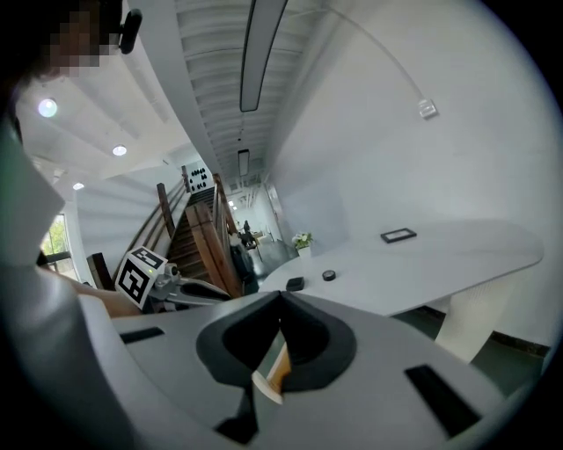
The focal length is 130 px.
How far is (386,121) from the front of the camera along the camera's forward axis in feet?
1.92

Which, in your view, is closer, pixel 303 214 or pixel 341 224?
pixel 341 224

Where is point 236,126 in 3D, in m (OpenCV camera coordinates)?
(-0.757, -1.605, 1.790)

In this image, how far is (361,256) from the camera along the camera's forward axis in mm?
532

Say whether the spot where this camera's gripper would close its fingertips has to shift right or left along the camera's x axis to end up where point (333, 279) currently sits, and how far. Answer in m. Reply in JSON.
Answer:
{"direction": "right", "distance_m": 0.192}

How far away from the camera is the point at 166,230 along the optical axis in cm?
231.5

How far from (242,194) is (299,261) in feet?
13.81

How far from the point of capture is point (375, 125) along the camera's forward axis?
667 millimetres

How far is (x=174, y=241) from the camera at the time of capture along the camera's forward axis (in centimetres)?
230.0

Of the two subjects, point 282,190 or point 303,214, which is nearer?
point 303,214

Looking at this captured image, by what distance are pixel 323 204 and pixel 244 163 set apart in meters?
1.97

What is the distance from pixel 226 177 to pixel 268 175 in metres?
1.32

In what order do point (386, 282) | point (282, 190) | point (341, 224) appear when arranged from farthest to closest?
1. point (282, 190)
2. point (341, 224)
3. point (386, 282)

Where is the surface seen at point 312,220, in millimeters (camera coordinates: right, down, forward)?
(463, -73, 2022)

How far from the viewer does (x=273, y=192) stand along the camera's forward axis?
3.53 m

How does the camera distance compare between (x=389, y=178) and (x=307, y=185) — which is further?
(x=307, y=185)

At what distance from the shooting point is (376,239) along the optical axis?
0.63 m

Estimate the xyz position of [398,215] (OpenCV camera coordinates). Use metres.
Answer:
(0.823, -0.065, 0.761)

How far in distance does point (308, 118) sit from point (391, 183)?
1133 millimetres

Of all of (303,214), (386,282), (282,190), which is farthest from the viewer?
(282,190)

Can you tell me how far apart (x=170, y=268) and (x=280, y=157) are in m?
2.51

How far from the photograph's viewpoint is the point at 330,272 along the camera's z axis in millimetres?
464

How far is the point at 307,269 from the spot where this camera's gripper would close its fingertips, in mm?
527

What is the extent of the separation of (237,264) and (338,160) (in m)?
2.12

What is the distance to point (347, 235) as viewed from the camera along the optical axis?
137.3 cm

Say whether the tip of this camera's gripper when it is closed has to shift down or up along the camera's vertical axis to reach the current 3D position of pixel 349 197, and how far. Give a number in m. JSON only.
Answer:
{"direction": "up", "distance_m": 0.317}

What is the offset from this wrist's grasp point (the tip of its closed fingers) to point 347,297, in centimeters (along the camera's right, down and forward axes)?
(19.3, 15.9, 22.9)
